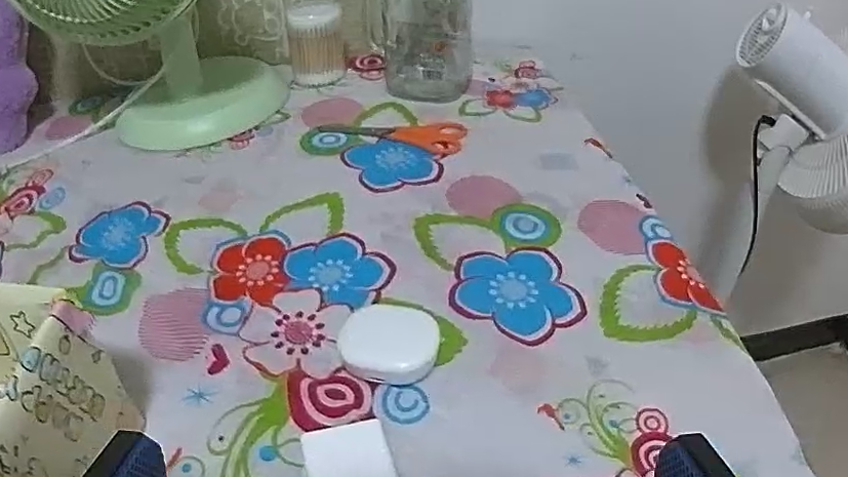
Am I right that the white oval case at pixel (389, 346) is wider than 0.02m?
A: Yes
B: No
A
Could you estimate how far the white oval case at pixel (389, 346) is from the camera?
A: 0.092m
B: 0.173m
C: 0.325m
C
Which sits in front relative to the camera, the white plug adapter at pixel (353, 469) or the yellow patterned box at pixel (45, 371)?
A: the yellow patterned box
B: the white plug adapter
A
